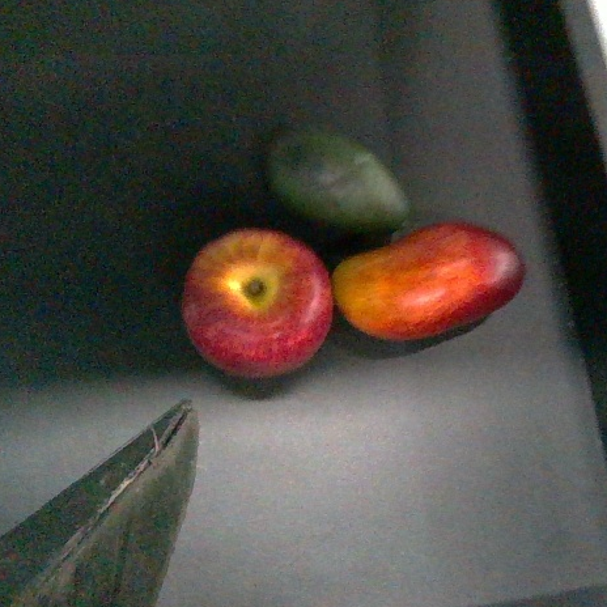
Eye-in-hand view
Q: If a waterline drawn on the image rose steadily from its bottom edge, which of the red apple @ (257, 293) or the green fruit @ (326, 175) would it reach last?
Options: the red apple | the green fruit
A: the green fruit
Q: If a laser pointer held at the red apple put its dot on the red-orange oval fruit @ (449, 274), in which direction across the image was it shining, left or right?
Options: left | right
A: right
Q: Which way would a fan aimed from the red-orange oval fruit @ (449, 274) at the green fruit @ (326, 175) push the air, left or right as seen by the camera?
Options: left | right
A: left
